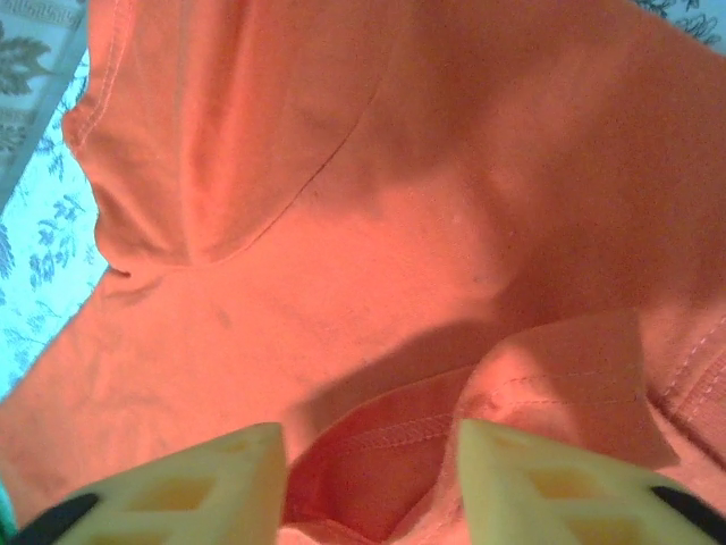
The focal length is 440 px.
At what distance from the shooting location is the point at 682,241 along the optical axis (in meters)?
0.099

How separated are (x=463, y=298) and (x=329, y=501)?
8.1cm

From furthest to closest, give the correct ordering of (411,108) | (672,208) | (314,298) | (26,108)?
1. (26,108)
2. (314,298)
3. (411,108)
4. (672,208)

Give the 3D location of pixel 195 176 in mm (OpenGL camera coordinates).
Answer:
(-67, 37, -173)

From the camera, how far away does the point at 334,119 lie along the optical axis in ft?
0.482

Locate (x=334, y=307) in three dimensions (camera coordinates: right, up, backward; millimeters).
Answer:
(-12, -13, -162)

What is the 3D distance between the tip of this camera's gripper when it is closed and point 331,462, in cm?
6.6

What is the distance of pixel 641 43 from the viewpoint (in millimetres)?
98

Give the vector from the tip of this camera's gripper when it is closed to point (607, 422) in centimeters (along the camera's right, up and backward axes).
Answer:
(5.1, 0.3, -0.2)

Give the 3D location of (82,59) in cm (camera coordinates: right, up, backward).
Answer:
(-14.9, 11.1, -23.0)

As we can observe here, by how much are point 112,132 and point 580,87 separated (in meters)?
0.200

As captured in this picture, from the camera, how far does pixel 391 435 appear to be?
146 millimetres

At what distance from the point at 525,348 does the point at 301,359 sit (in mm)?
98

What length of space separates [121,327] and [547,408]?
23.5cm

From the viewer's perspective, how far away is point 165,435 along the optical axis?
0.249 meters

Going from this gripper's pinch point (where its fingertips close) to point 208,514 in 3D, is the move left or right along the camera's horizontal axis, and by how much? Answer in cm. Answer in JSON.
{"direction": "left", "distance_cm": 2.2}

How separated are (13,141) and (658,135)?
35.9 cm

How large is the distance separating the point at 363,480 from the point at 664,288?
0.351 ft

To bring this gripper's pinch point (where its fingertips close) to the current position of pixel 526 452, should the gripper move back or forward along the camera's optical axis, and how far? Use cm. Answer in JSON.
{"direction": "back", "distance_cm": 1.9}

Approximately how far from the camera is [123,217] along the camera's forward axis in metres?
0.213

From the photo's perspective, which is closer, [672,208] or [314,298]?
[672,208]

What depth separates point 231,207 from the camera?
176mm

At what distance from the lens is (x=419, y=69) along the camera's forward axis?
0.127 meters

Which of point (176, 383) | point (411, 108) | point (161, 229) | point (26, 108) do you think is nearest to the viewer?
point (411, 108)

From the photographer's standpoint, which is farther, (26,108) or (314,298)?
(26,108)

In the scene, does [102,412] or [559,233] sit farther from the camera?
[102,412]

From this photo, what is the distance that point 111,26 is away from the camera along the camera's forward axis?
7.57 inches
